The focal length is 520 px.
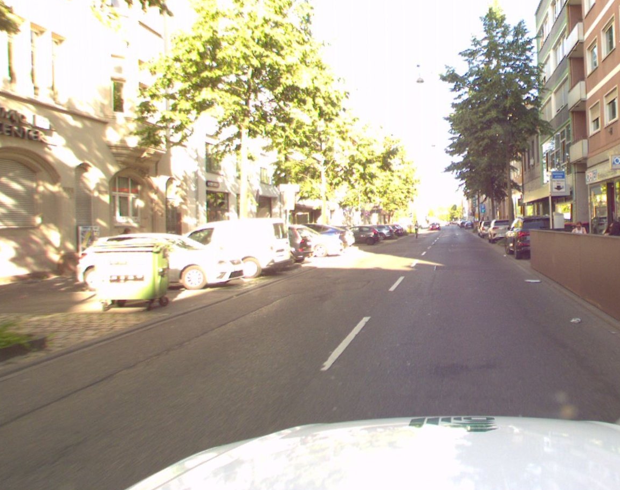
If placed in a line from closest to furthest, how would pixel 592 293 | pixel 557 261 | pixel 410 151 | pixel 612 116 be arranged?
pixel 592 293
pixel 557 261
pixel 612 116
pixel 410 151

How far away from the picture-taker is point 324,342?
6.83m

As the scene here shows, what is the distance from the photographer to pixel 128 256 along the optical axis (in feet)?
37.3

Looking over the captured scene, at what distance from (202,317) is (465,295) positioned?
4.84 metres

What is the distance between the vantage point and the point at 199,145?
2812cm

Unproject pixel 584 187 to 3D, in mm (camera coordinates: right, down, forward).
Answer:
(14454, -2964, 24972)

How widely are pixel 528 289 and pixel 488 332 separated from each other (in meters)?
4.61

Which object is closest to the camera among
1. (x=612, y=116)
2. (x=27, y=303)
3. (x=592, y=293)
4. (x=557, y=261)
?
(x=592, y=293)

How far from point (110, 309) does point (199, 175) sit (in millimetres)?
16994

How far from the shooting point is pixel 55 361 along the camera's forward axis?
297 inches

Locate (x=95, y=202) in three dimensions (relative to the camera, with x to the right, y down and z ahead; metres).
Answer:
(-7.09, -1.53, 20.86)

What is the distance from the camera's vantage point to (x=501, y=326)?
7009 millimetres

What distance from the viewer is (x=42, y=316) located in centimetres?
1129

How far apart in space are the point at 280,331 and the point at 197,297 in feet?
17.6

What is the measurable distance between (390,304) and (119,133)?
1544 cm

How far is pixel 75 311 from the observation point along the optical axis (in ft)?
38.3

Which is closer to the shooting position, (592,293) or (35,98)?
(592,293)

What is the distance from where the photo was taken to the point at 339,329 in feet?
24.8

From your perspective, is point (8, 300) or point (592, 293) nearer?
point (592, 293)

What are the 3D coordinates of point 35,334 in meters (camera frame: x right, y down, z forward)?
(-3.61, 1.20, 8.58)

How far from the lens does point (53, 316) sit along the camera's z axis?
1131cm

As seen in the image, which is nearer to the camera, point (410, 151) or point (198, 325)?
point (198, 325)

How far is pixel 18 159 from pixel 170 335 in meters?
11.9
